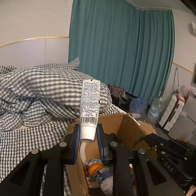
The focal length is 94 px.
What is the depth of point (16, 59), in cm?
85.9
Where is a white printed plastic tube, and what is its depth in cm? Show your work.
Position in the image: (90, 105)
Endpoints: (79, 110), (99, 111)
Size in pixels = √((99 - 79)² + (111 - 110)²) = 20 px
Real size ≈ 2.7 cm
Distance = focal length · real size / size in pixels = 94 · 2.7 / 20 = 12.7 cm
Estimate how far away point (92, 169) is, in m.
0.245
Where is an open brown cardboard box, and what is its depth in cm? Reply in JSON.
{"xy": [126, 125], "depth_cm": 38.1}
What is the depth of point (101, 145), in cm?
8.0
